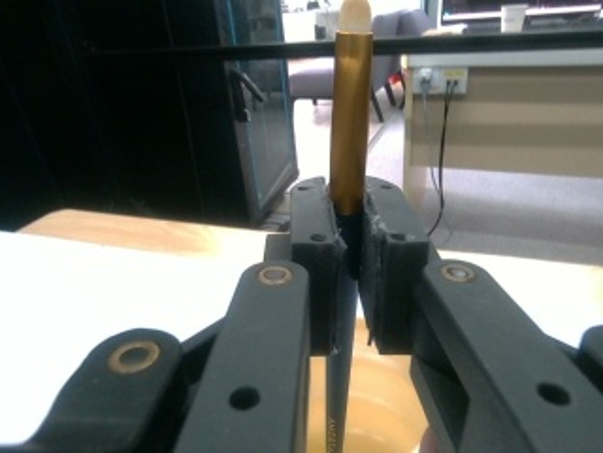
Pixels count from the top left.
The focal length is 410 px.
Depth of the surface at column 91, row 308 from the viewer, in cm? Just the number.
38
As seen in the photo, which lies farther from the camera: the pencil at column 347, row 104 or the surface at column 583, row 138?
surface at column 583, row 138
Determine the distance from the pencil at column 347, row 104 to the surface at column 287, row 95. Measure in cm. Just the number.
209
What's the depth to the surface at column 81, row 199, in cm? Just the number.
151
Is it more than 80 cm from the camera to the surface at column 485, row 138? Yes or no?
yes
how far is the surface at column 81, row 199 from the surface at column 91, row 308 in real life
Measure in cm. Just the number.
130
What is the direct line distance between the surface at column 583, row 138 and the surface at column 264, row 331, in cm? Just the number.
153
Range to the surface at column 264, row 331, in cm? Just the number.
6
